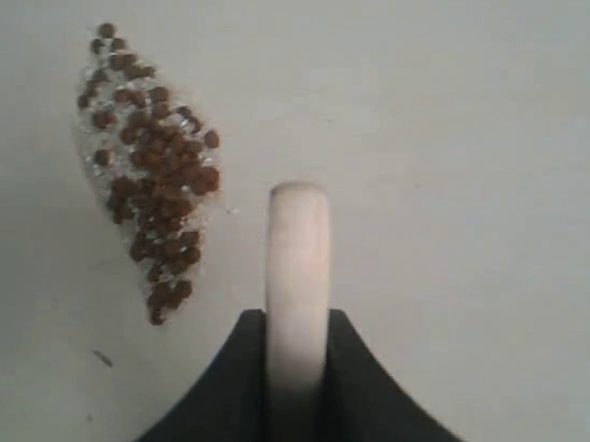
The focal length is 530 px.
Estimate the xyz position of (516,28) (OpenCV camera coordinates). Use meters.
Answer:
(0.078, -0.068, 0.187)

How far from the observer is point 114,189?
0.26m

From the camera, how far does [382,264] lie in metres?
0.21

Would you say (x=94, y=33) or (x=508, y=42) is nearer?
(x=508, y=42)

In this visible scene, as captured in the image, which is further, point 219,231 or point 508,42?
point 219,231

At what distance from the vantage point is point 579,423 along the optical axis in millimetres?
181

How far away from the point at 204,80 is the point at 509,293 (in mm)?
157

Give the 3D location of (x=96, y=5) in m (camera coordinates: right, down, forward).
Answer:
(-0.101, -0.110, 0.269)

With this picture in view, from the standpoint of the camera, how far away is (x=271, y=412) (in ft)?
0.31

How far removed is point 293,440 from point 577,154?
0.14 metres

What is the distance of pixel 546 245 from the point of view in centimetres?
18.4

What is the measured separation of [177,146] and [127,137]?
0.03 m

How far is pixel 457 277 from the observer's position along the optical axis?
19.6 cm

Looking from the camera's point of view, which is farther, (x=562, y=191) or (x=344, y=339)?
(x=562, y=191)

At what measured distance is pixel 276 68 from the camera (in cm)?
22.6

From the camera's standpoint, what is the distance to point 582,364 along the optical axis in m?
0.18

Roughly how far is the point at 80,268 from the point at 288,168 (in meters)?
0.13
